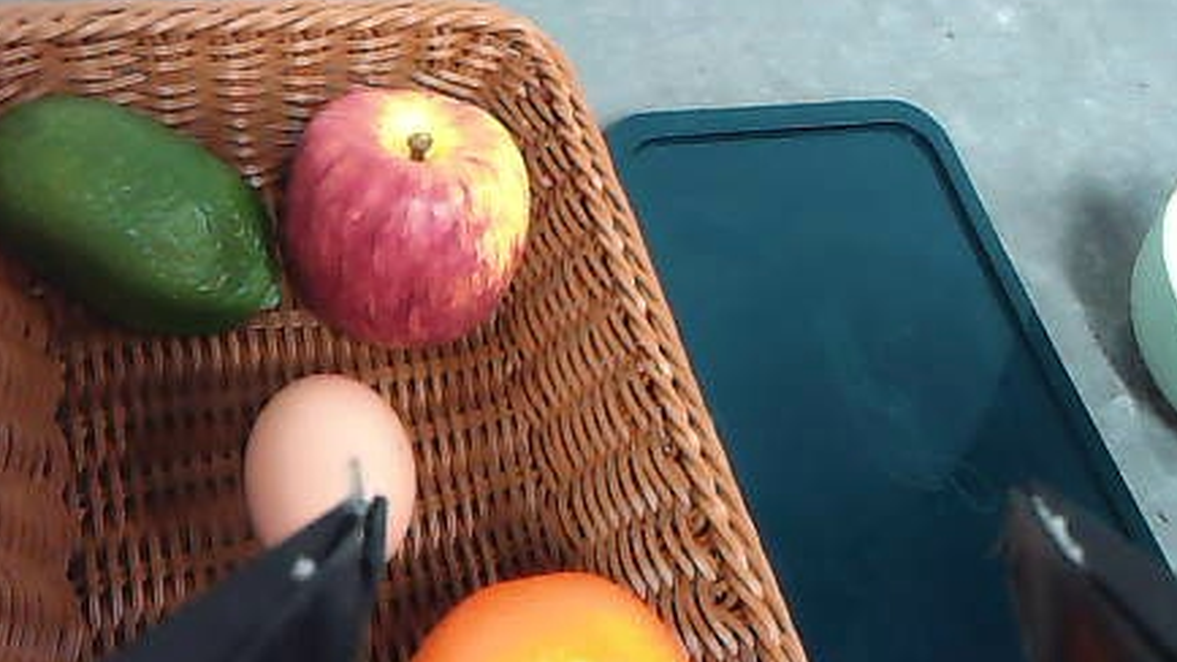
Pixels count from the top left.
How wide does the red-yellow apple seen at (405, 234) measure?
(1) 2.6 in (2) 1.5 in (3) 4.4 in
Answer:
(1)
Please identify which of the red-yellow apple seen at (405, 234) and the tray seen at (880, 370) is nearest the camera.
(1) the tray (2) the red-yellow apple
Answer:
(2)
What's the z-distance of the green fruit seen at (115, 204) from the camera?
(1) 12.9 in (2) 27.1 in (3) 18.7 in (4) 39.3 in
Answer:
(1)
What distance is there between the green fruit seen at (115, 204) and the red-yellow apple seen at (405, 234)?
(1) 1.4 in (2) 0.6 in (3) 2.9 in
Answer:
(3)
